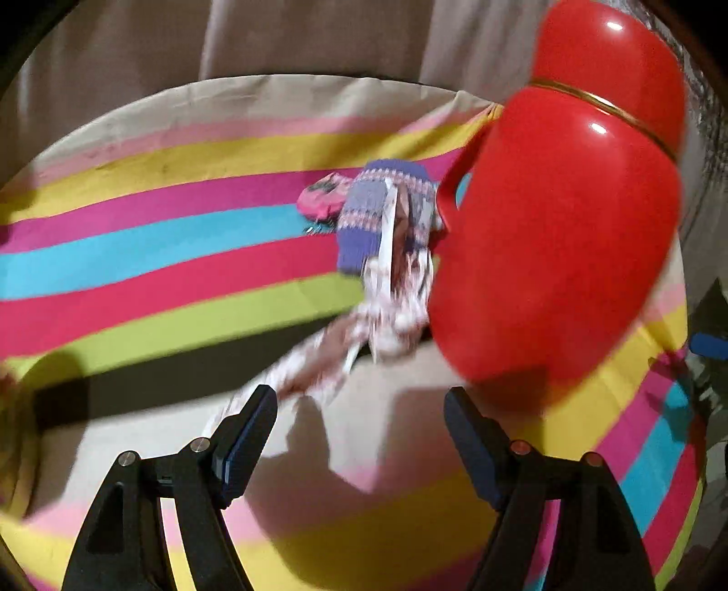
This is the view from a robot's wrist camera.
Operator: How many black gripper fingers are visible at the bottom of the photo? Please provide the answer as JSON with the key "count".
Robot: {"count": 2}
Operator: The striped cloth at x=159, y=254 vs the tall red flask at x=559, y=218: how much deeper into the scene is the first?
Robot: 0.143 metres.
Operator: Of pixel x=520, y=124 and the spot at x=377, y=309, is the latter farther from the camera? Yes or no?
Robot: yes
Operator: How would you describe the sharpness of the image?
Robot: Somewhat soft and slightly blurry
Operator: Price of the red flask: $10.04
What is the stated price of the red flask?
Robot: The stated price of the red flask is $10.04.
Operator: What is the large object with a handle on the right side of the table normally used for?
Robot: It is normally used for keeping drinks hot or cold and pouring them.
